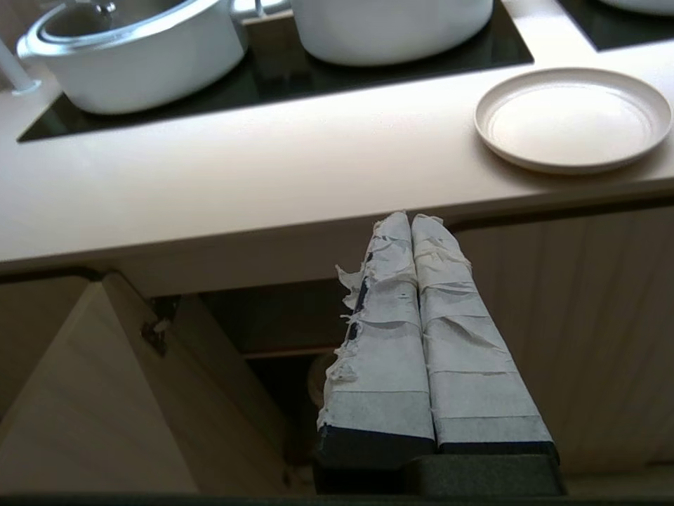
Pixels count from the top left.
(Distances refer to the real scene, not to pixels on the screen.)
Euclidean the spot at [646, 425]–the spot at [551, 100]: 66.7 cm
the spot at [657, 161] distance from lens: 43.3 cm
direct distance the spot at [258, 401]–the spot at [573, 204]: 71.8 cm
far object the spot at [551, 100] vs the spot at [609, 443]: the spot at [609, 443]
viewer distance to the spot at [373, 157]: 54.0 cm
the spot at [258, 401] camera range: 93.6 cm
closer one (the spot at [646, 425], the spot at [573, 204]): the spot at [573, 204]
